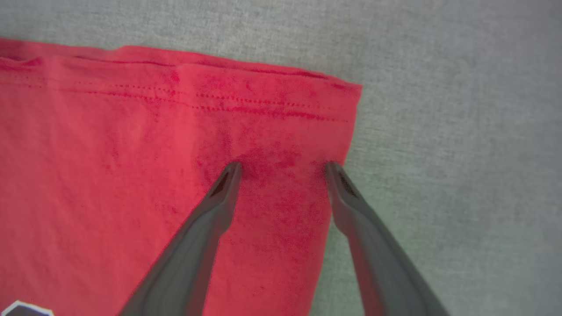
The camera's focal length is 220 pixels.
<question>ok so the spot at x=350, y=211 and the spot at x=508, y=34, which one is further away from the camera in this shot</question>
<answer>the spot at x=508, y=34</answer>
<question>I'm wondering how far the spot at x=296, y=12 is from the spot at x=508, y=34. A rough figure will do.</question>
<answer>13 cm</answer>
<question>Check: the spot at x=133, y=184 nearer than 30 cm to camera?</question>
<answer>yes</answer>
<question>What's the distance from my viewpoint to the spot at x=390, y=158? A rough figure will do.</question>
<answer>12 cm</answer>
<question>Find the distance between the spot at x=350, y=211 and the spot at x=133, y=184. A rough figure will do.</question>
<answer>12 cm</answer>
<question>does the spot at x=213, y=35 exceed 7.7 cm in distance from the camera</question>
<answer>yes</answer>
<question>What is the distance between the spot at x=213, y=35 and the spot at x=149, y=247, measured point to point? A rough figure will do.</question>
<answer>13 cm</answer>
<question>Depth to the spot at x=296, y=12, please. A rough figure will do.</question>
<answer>12 cm</answer>
